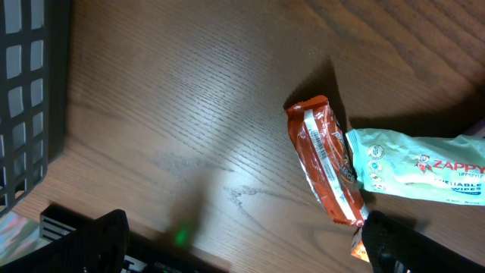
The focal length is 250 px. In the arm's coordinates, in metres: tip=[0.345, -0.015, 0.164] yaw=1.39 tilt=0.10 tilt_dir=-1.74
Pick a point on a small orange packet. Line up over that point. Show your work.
Small orange packet: at (314, 127)
Where the gripper would land: (261, 94)
Gap right in the picture ≈ 0.052 m
Gap up in the picture ≈ -0.022 m
Picture right, in the arm's axes = (cos(yaw), sin(yaw)) = (cos(1.39), sin(1.39)) = (0.180, 0.984)
Picture up, in the arm's axes = (-sin(yaw), cos(yaw)) = (-0.984, 0.180)
Move = gap right * picture right + gap up * picture up = 0.052 * (0.180, 0.984) + (-0.022) * (-0.984, 0.180) = (0.031, 0.047) m
Goal = tip + move = (0.345, -0.015) + (0.031, 0.047) = (0.376, 0.032) m
Length of the move = sqrt(0.031^2 + 0.047^2) = 0.056 m
Lined up already (within 0.02 m)? 0.056 >= 0.02, so no
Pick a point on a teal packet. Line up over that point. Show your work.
Teal packet: at (418, 167)
Where the gripper would land: (261, 94)
Gap right in the picture ≈ 0.144 m
Gap up in the picture ≈ -0.047 m
Picture right, in the arm's axes = (cos(yaw), sin(yaw)) = (cos(1.39), sin(1.39)) = (0.180, 0.984)
Picture up, in the arm's axes = (-sin(yaw), cos(yaw)) = (-0.984, 0.180)
Move = gap right * picture right + gap up * picture up = 0.144 * (0.180, 0.984) + (-0.047) * (-0.984, 0.180) = (0.072, 0.133) m
Goal = tip + move = (0.345, -0.015) + (0.072, 0.133) = (0.417, 0.118) m
Length of the move = sqrt(0.072^2 + 0.133^2) = 0.151 m
Lined up already (within 0.02 m)? 0.151 >= 0.02, so no
